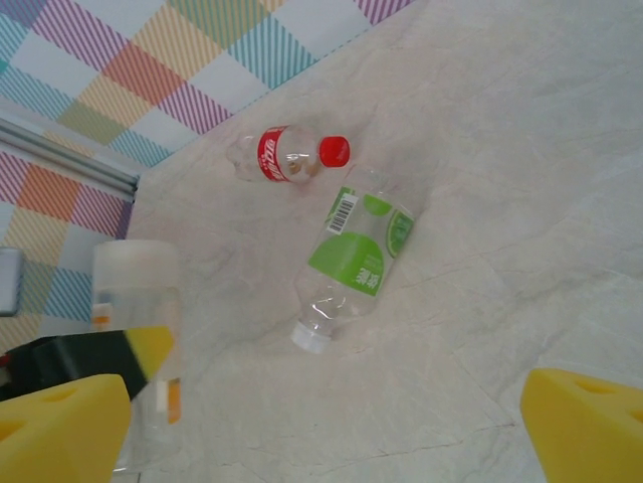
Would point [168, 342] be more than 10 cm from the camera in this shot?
yes
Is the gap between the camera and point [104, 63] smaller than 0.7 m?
yes
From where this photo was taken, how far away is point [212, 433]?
0.421 m
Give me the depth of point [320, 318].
0.322 m
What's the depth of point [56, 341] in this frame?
0.214 m
